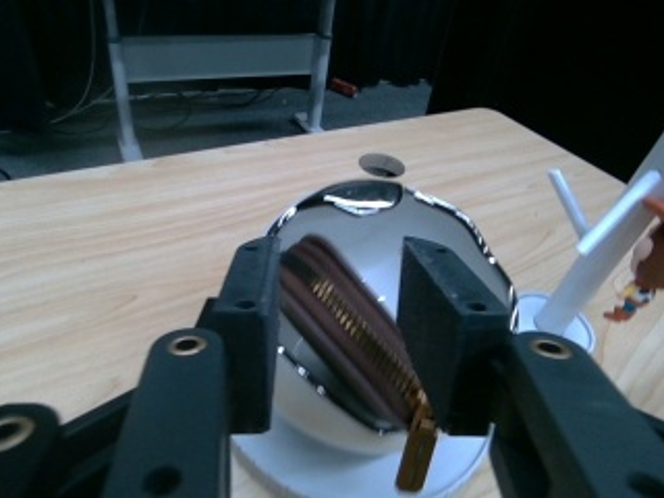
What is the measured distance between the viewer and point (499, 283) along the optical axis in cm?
23.0

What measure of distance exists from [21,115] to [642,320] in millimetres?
1638

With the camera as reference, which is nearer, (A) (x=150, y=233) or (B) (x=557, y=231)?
(A) (x=150, y=233)

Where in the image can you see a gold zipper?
[376, 351]

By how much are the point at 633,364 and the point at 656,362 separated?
1.9 centimetres

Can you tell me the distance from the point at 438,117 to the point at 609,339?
0.361 meters

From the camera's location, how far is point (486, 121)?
0.614m

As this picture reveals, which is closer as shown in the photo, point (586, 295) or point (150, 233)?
point (586, 295)

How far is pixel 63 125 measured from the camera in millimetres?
1742

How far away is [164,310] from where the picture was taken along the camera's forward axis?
29.3cm

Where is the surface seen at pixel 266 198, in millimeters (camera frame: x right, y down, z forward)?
(-60, -46, 407)

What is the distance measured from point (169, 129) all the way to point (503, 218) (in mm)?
1688

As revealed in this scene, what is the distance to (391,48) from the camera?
2.305 meters

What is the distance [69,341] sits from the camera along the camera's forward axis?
26.3cm

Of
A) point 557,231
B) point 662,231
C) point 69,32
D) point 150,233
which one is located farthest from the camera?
point 69,32

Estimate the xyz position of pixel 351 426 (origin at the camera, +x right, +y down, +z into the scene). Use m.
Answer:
(0.008, 0.070, 0.179)

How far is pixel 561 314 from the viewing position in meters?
0.306

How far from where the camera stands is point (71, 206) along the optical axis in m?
0.356
